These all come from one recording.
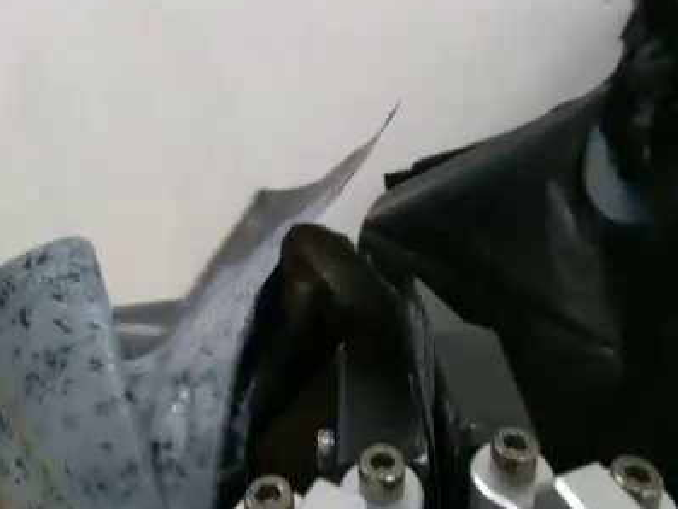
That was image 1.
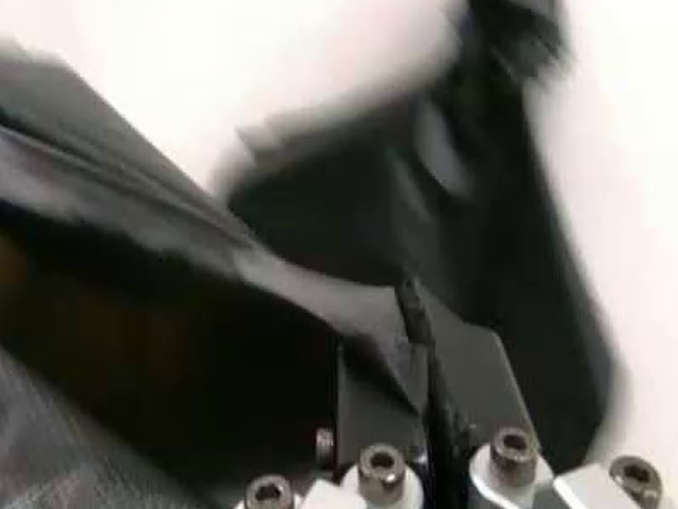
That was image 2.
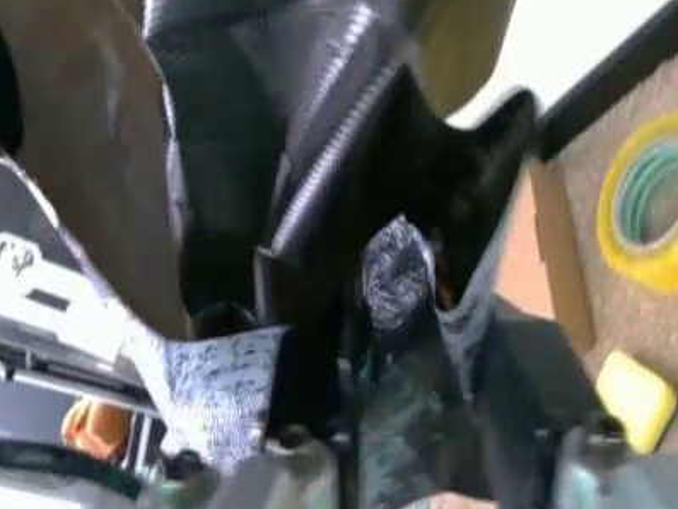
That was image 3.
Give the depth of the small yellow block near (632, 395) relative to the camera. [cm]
48.0 centimeters

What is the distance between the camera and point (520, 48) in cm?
60.5 centimeters

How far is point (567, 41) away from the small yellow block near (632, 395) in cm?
27.8 centimeters

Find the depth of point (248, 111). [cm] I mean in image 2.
44.8 centimeters

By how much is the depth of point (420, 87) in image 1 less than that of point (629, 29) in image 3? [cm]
14.6 centimeters

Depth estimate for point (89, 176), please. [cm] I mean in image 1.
58.8 centimeters

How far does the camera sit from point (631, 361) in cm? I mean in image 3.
49.3 centimeters

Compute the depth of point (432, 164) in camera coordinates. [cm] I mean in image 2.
38.2 centimeters

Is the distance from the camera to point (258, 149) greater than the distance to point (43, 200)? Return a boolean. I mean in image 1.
false

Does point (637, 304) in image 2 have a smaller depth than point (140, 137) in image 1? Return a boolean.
true

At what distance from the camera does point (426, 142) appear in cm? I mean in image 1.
41.7 centimeters

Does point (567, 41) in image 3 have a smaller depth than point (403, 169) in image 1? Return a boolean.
false

